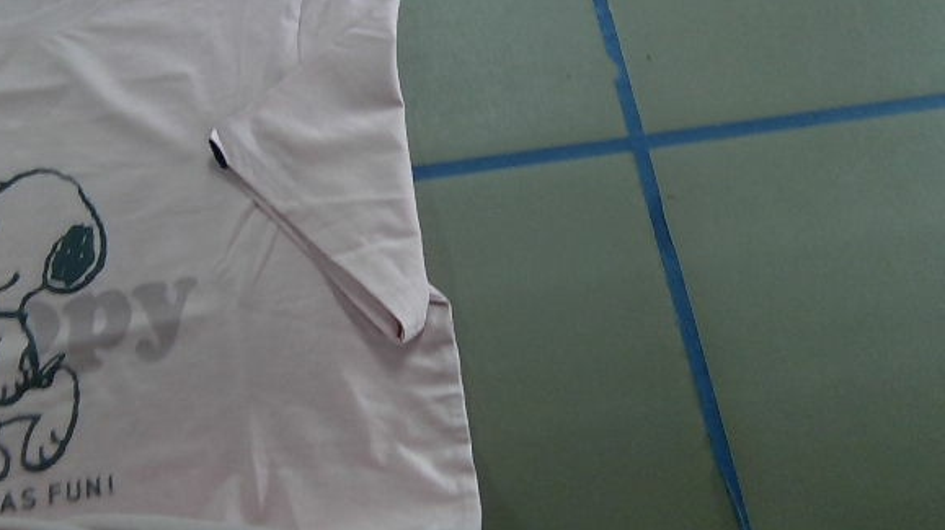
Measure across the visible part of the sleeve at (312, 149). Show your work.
Physical span ≈ 10.8 cm
Edge pixels: (217, 160), (406, 140)
Span in the image = √((406 - 217)² + (160 - 140)²) = 190 px
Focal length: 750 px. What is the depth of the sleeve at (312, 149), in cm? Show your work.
Depth = focal length · physical span / span in the image = 750 · 10.8 / 190 = 42.6 cm
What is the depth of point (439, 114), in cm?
46.3
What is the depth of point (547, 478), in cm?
39.8
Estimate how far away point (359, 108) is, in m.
0.447
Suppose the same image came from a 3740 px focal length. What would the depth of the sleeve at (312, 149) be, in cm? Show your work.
Depth = focal length · physical span / span in the image = 3740 · 10.8 / 190 = 212.6 cm
